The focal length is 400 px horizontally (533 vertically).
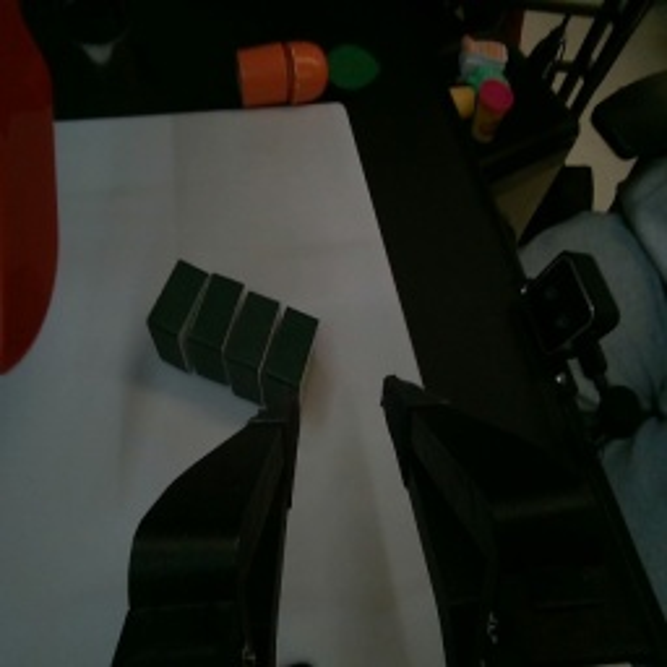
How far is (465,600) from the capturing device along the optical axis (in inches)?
3.94

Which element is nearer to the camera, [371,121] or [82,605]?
[82,605]

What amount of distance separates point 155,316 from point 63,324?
76mm

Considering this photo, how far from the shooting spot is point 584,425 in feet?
0.863

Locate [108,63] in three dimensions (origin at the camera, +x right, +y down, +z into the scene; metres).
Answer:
(-0.196, -0.181, 0.345)

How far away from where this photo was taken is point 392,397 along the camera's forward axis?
0.437 ft

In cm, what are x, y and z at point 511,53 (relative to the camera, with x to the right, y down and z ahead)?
(34.3, -41.7, 76.7)

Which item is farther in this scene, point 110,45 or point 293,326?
point 110,45

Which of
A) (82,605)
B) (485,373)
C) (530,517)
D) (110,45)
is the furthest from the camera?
(110,45)

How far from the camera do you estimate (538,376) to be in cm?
27.6

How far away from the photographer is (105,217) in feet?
0.931

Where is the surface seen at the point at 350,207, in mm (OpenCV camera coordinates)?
(13, -79, 315)

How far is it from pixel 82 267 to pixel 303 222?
0.502 ft

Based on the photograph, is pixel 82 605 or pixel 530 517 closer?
pixel 530 517

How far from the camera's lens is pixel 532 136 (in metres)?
0.681

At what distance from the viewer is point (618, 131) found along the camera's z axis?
48.1cm

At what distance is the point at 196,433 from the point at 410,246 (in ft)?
0.601

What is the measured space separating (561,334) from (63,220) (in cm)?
34.5

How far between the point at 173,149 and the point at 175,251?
7.8 cm

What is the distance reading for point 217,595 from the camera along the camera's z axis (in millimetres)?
69

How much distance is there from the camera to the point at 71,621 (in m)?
0.192

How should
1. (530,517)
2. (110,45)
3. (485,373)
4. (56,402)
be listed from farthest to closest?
(110,45)
(485,373)
(56,402)
(530,517)

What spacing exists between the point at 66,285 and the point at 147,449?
0.106m
